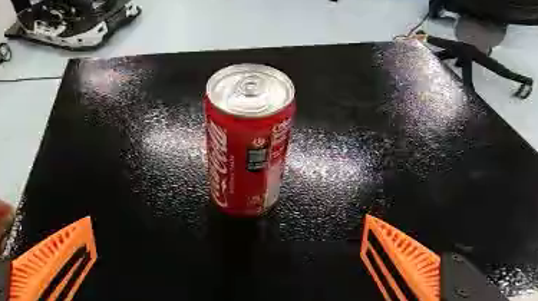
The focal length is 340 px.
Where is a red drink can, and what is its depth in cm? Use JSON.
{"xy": [250, 105], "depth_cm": 20.1}
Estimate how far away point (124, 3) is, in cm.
209.4
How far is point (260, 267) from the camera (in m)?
0.24
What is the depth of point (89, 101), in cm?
37.7
